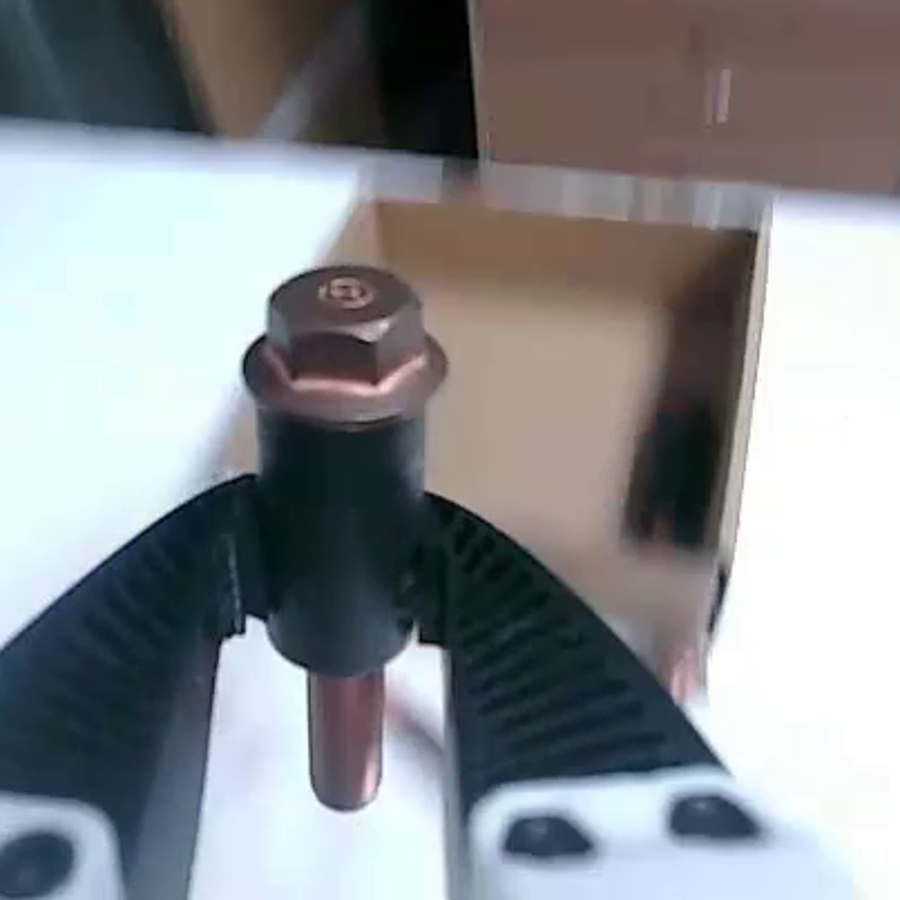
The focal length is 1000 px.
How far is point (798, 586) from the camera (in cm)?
31.3
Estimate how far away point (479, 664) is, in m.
0.10
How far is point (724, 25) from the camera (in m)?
1.12
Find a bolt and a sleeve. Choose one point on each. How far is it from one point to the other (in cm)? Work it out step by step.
Bolt: at (347, 353), depth ≈ 11.1 cm
Sleeve: at (336, 501), depth ≈ 11.9 cm
Difference across the image ≈ 1.7 cm
Depth difference = 11.9 - 11.1 = 0.8 cm
Total distance = √(difference across the image² + depth difference²) = √(1.7² + 0.8²) = 1.9 cm
